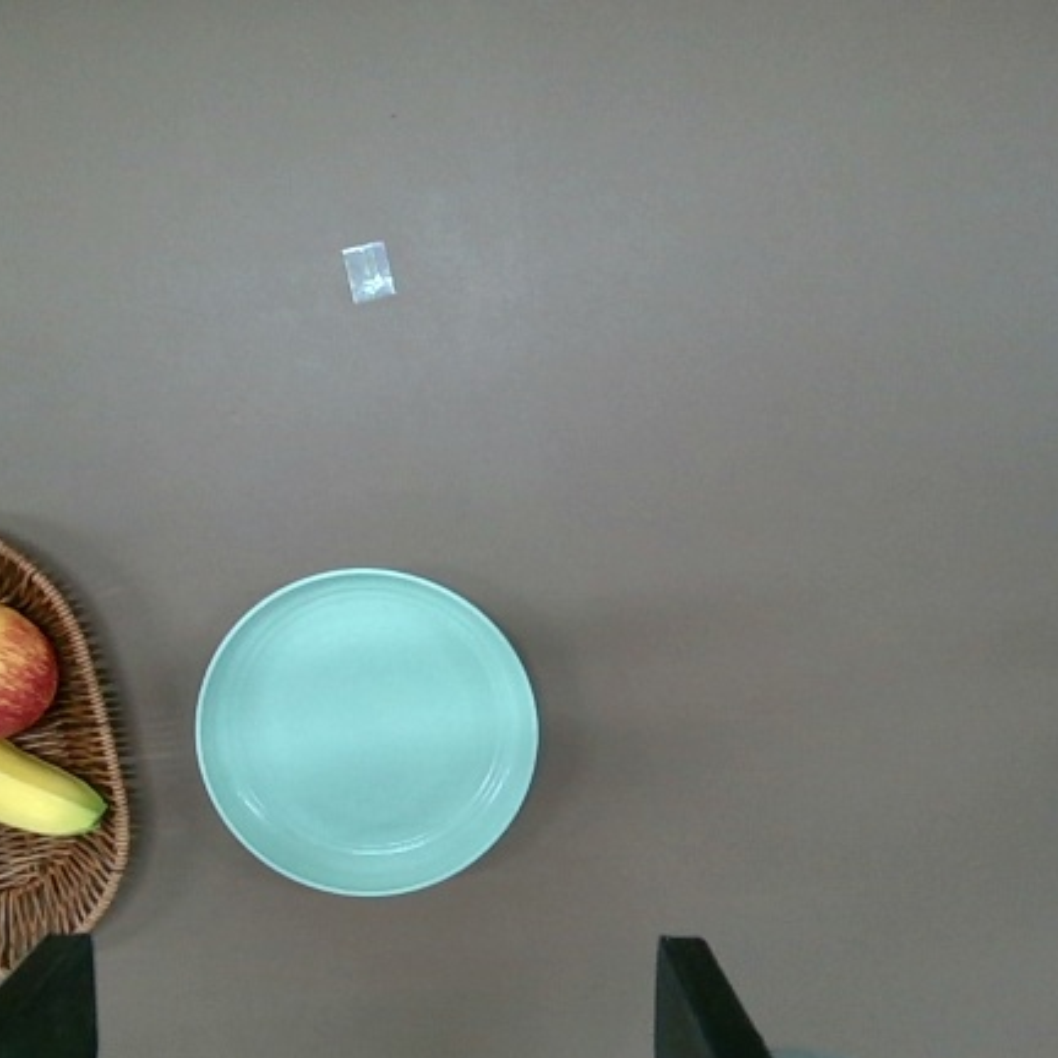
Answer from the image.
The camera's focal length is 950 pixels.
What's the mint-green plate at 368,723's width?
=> Around 0.198 m.
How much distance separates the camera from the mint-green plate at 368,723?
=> Around 0.572 m.
